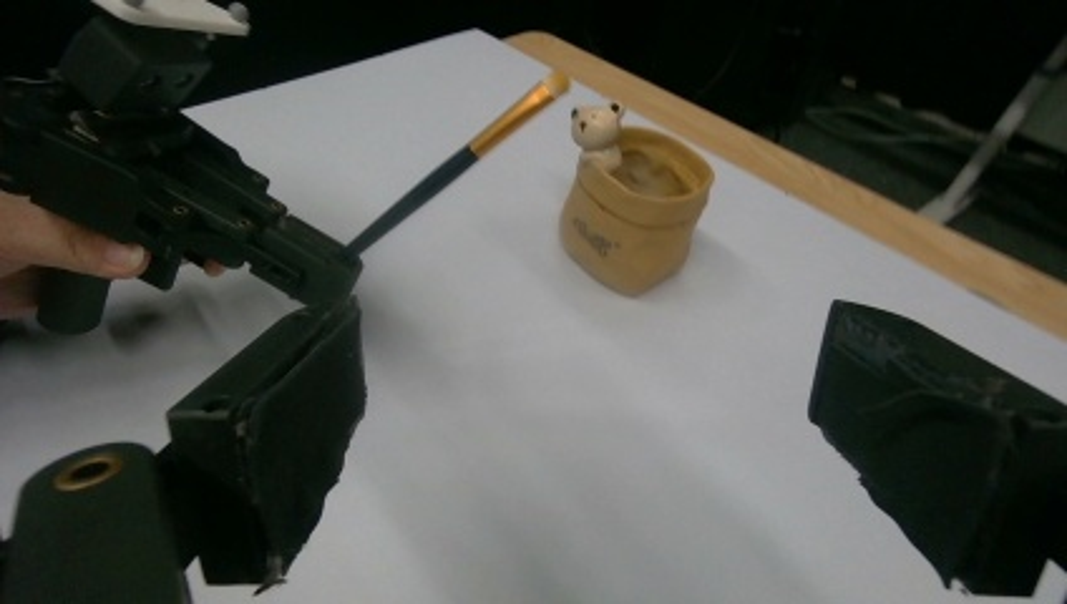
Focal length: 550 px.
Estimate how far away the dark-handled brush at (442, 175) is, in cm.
22.4
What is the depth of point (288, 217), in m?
0.238
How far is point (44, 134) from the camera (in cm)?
18.8
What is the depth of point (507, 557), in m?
0.235
